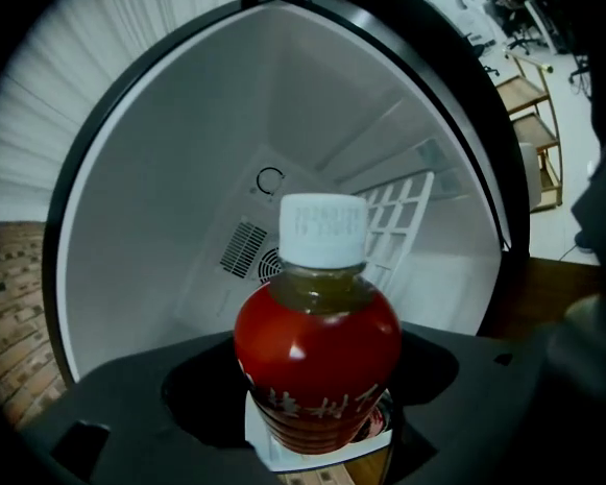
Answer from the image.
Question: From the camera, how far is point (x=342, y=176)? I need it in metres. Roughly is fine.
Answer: 0.24 m

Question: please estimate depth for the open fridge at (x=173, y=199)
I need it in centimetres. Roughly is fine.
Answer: 21 cm

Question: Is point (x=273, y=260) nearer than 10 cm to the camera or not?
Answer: No

